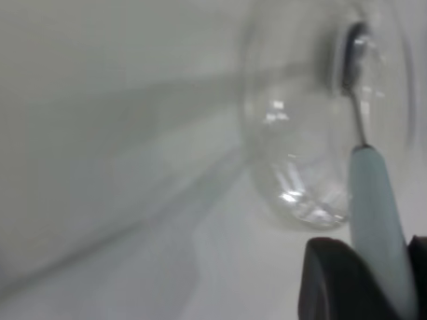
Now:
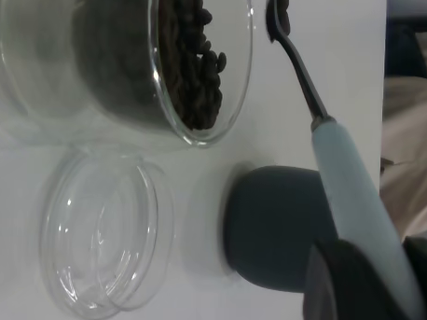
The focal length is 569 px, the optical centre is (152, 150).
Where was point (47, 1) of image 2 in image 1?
out of view
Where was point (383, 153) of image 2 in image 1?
out of view
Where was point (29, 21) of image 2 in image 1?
out of view
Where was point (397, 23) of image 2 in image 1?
out of view
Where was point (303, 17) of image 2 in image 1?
out of view
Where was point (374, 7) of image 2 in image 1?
out of view
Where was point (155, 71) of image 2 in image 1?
out of view
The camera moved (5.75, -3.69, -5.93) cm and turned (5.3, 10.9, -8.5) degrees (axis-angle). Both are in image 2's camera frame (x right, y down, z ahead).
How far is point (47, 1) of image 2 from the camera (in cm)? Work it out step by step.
In image 1: out of view, so can't triangulate
Depth by eye ≈ 25.6 cm
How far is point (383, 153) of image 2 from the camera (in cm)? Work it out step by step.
In image 1: out of view, so can't triangulate
Depth by eye ≈ 113.2 cm
